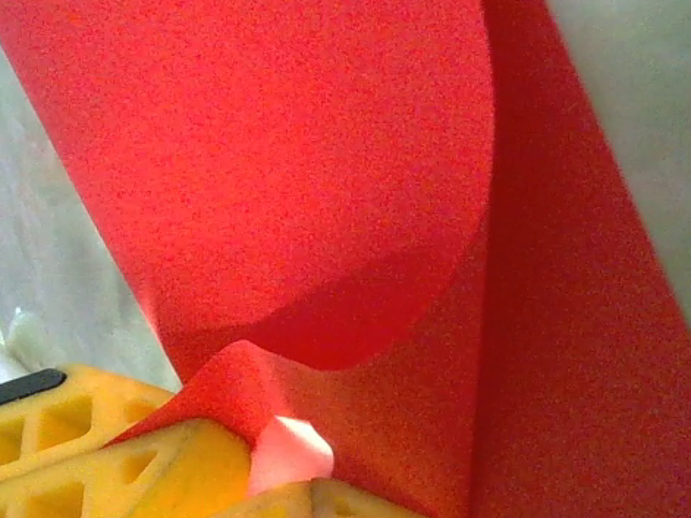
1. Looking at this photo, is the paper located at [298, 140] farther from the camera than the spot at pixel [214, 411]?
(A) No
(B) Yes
A
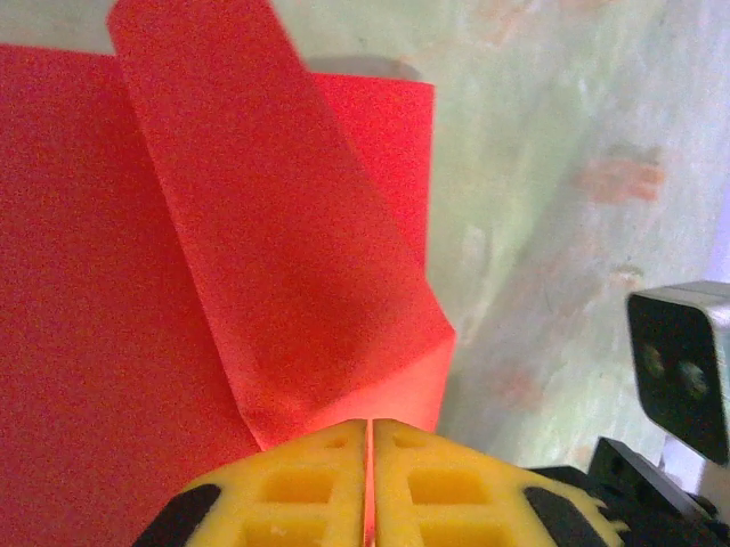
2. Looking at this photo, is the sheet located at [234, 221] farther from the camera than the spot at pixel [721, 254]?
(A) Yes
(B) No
B
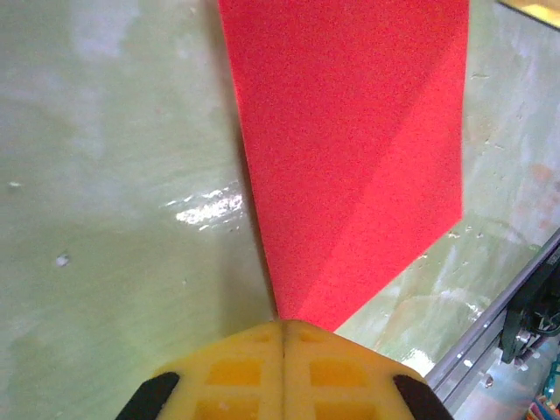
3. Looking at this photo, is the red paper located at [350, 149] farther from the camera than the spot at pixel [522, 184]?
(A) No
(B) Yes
A
